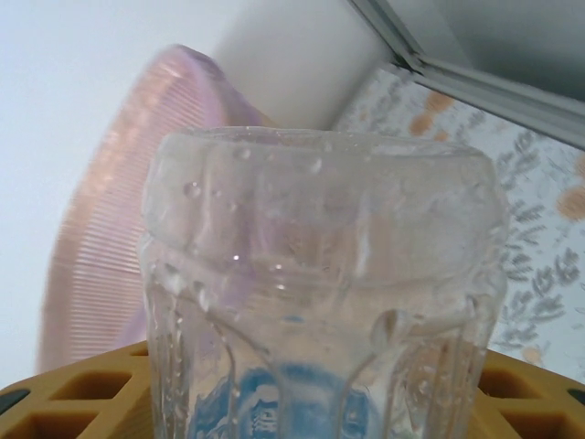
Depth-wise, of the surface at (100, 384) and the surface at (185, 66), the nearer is the surface at (100, 384).
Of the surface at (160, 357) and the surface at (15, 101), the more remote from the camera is the surface at (15, 101).
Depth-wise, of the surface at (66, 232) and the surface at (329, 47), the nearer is the surface at (66, 232).
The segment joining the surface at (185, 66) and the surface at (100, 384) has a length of 0.269 m.
